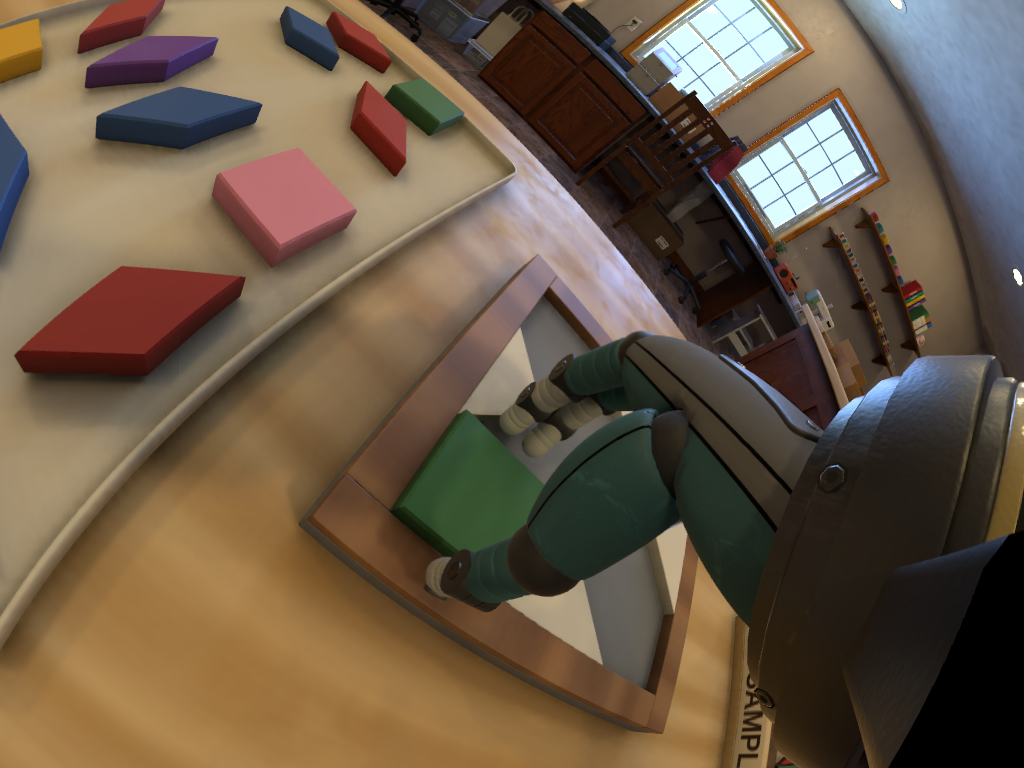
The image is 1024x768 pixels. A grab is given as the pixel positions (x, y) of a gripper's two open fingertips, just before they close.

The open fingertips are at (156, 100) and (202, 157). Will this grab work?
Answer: Yes

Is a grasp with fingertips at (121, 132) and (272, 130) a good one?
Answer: No

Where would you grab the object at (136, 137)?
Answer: [[132, 98], [200, 172]]

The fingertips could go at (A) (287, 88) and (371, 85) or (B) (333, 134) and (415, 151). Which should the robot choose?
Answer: B

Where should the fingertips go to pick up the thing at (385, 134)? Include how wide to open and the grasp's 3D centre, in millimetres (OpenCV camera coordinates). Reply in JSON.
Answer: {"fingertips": [[335, 121], [410, 144]], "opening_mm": 59, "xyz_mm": [-93, -169, 240]}

